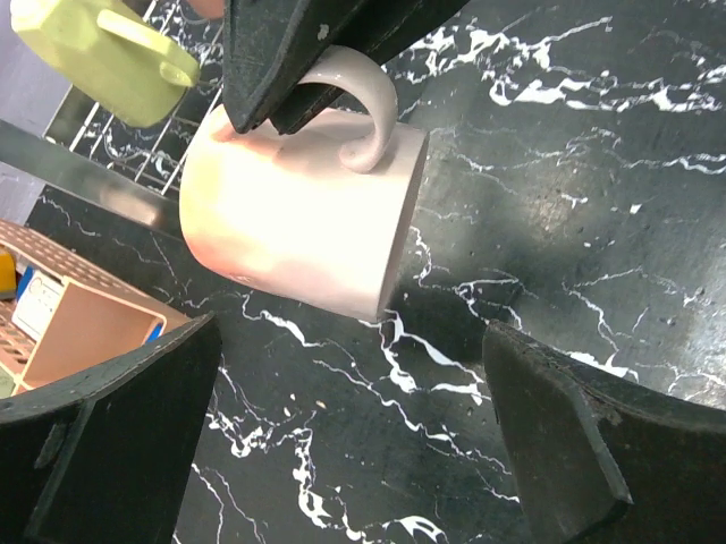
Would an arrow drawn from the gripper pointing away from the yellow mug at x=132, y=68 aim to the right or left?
Right
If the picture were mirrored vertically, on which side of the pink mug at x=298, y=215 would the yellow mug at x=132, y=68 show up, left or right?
Left
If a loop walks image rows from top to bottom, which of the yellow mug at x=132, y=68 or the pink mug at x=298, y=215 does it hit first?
The yellow mug
